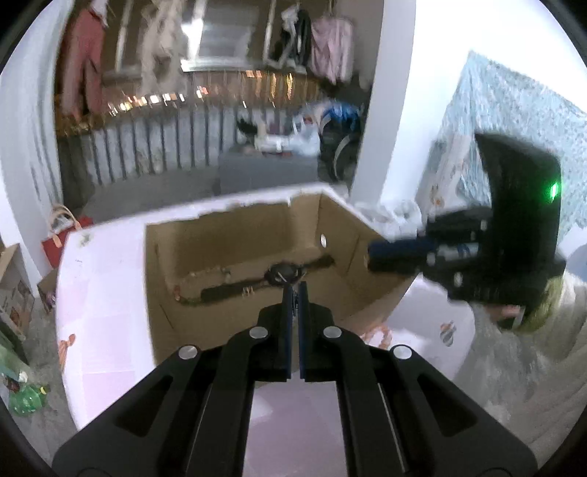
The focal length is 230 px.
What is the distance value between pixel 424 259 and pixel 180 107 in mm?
2255

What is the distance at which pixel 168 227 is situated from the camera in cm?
27.9

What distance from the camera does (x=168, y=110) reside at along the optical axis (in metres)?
1.613

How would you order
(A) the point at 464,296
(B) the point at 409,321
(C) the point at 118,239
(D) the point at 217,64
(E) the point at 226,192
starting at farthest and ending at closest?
(D) the point at 217,64 > (E) the point at 226,192 > (C) the point at 118,239 > (B) the point at 409,321 > (A) the point at 464,296

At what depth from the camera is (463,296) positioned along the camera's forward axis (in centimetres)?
11.0

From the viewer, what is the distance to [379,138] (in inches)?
50.49

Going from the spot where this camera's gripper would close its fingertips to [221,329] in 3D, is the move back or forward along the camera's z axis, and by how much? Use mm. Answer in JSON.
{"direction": "forward", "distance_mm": 139}

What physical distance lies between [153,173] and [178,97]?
0.774 meters

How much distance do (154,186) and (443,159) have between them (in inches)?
89.60

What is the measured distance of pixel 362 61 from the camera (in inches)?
62.02

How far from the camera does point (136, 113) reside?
4.768ft

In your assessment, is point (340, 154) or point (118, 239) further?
point (340, 154)

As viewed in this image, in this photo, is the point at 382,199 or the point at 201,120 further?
the point at 201,120

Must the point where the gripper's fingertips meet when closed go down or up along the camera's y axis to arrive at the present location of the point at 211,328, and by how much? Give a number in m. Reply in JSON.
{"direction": "down", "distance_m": 0.091}

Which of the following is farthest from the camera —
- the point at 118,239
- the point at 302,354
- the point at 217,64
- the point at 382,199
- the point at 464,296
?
the point at 217,64

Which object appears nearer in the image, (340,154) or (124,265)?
(124,265)

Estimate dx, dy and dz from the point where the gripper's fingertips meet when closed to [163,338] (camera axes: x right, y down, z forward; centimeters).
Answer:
(-12.6, 6.5, 4.2)

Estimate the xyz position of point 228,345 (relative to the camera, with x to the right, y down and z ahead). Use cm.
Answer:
(-2.3, 3.9, 7.0)

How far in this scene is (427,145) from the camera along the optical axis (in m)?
1.358

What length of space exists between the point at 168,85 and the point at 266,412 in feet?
5.938

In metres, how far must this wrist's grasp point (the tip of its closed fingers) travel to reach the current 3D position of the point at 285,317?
0.043

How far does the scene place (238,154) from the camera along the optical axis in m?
1.180

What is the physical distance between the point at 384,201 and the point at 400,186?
0.168 metres

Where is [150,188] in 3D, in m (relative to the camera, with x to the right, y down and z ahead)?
(-1.230, -0.397, 1.616)

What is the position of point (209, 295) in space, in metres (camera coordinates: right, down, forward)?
(-0.124, 0.089, 0.303)

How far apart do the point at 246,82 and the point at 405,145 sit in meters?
1.600

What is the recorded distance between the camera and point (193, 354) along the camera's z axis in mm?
63
